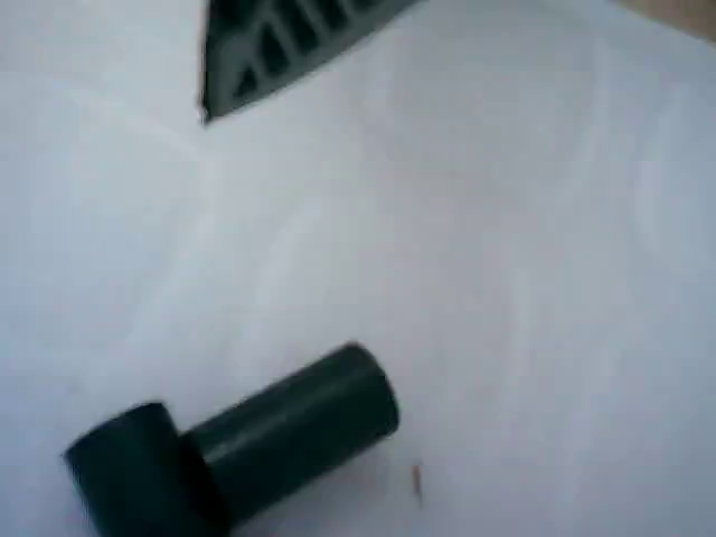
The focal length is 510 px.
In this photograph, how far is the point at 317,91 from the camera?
0.661ft

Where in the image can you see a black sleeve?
[241, 449]

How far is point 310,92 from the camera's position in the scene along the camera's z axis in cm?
20.1
